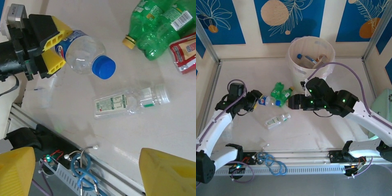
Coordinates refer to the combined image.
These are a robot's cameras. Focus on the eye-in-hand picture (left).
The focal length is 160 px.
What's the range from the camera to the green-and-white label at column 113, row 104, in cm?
The depth is 34.6 centimeters.
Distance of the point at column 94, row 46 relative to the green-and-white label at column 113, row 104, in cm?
They're about 15.0 centimeters apart.
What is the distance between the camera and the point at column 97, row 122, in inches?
The depth is 17.1 inches.
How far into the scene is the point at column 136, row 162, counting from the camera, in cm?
Estimated at 36.7 centimeters.
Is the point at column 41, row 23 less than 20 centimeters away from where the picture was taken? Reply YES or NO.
NO
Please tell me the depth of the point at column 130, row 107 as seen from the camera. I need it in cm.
Around 32.9 centimeters.
